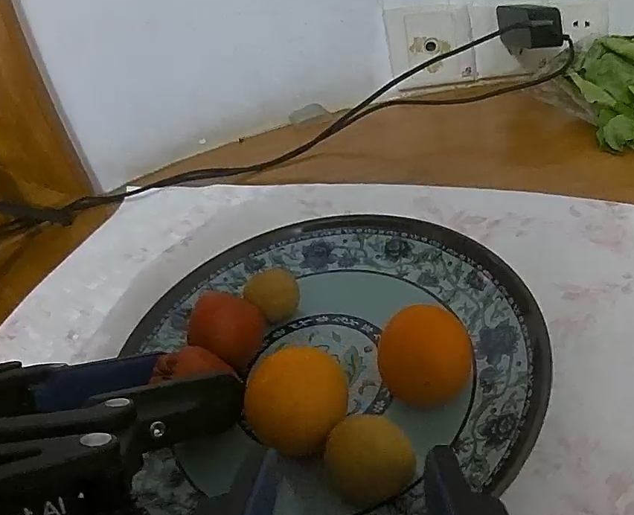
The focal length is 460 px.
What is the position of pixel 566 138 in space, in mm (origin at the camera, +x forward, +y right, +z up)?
(313, 190, 101)

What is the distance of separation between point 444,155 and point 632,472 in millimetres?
256

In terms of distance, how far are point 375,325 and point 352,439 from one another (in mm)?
70

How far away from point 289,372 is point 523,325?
3.34 inches

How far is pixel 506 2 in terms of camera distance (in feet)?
1.323

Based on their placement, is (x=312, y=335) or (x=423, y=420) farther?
(x=312, y=335)

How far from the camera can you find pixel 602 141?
291mm

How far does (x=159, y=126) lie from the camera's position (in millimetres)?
441

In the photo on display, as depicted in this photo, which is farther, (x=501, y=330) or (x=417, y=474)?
(x=501, y=330)

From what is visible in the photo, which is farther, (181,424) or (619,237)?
(619,237)

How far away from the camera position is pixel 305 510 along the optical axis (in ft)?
0.414

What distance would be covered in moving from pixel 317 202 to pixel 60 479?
24.9 centimetres

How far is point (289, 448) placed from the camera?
138 millimetres

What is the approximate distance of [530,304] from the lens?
15.4 cm

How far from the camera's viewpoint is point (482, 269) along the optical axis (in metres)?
0.182

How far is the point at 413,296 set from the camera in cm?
19.3

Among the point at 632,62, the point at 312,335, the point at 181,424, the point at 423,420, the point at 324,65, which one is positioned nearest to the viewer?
the point at 181,424

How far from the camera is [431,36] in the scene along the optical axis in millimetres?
418

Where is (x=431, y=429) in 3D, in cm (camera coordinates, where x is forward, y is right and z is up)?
(14.0, 3.7, -5.6)

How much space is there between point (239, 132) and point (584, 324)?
1.254 ft

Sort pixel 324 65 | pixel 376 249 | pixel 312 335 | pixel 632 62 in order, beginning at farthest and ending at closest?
pixel 324 65 > pixel 632 62 > pixel 376 249 > pixel 312 335

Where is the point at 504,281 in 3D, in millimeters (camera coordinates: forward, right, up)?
(170, 74, -8)

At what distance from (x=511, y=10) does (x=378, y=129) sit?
188 millimetres
